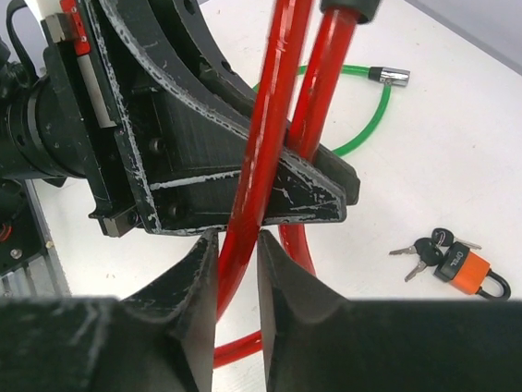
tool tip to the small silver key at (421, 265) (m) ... 0.344
